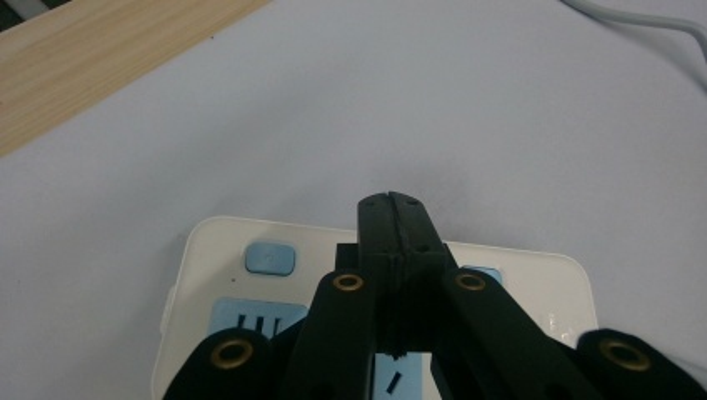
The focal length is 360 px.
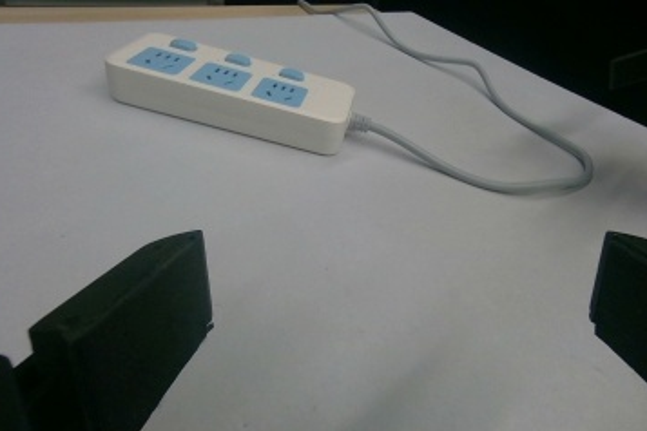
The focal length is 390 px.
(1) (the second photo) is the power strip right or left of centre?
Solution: Left
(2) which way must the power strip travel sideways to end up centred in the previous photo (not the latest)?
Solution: Left
